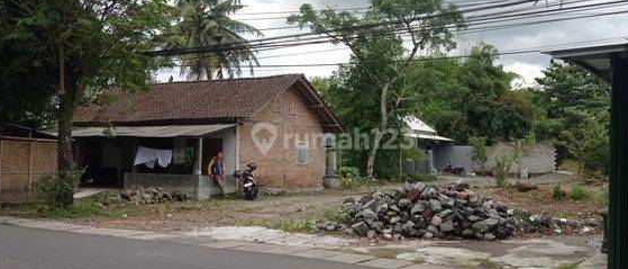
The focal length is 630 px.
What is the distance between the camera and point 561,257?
1013cm

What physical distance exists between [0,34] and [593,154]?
22132mm

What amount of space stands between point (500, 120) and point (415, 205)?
101 feet

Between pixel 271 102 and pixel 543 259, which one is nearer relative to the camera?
pixel 543 259

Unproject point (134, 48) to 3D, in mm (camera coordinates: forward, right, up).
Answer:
(17843, -5016, 2385)

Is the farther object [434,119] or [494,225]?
[434,119]

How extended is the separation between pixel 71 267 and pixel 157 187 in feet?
50.7

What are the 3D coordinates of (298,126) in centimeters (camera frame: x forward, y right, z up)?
(2850, -70, 35)

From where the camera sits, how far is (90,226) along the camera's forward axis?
14.8 metres

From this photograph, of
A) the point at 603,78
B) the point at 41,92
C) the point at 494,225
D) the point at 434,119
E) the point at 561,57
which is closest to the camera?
the point at 561,57

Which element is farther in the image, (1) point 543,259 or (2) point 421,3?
(2) point 421,3

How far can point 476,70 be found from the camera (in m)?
45.2

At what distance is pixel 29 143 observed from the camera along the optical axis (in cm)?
2103

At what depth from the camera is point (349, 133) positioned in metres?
34.7

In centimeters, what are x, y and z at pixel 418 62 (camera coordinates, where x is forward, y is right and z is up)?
(3331, 553, 380)

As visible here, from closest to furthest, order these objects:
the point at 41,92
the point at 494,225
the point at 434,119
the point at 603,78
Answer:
the point at 603,78, the point at 494,225, the point at 41,92, the point at 434,119

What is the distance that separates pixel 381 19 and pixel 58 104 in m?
16.1

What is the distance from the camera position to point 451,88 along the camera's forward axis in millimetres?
35523

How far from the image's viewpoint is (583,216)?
1547 cm

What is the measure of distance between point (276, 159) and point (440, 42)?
424 inches

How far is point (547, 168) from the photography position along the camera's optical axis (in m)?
38.6

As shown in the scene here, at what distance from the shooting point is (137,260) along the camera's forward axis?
31.5ft

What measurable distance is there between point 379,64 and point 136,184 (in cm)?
1410
